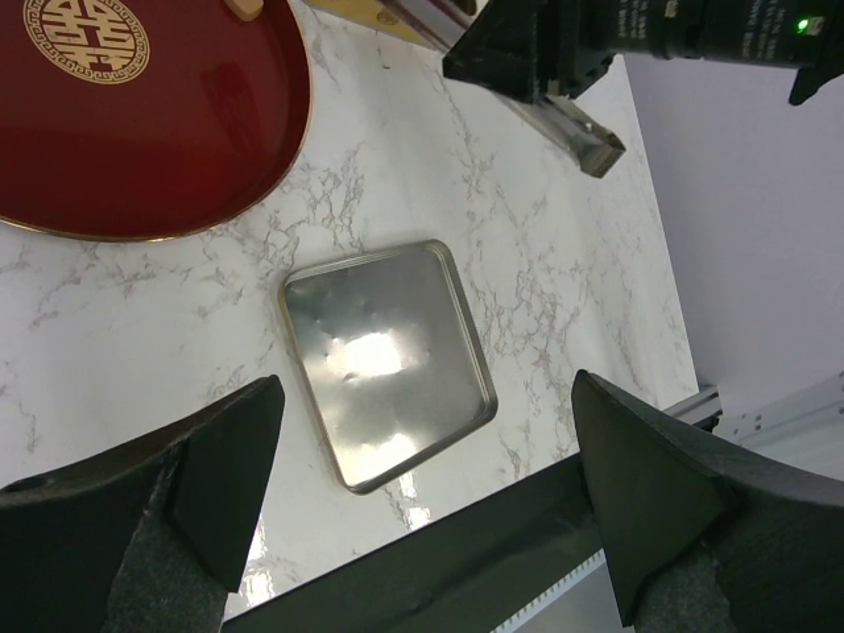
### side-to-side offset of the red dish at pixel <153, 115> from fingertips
left: 0.19m

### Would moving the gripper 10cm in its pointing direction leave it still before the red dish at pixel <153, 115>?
yes

